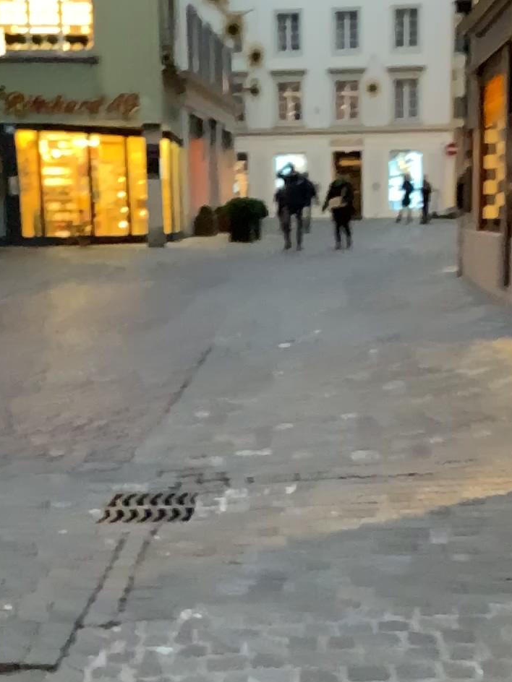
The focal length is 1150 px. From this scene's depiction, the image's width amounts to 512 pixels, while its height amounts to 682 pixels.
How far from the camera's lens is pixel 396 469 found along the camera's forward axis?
475 centimetres

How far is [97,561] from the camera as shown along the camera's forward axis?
3829 millimetres

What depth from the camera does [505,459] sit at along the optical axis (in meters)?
4.82

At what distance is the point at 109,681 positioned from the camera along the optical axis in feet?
9.56

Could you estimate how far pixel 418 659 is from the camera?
9.63 ft

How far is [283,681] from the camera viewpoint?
9.37 feet

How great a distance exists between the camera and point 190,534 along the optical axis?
4080 millimetres

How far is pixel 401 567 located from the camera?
3636 millimetres
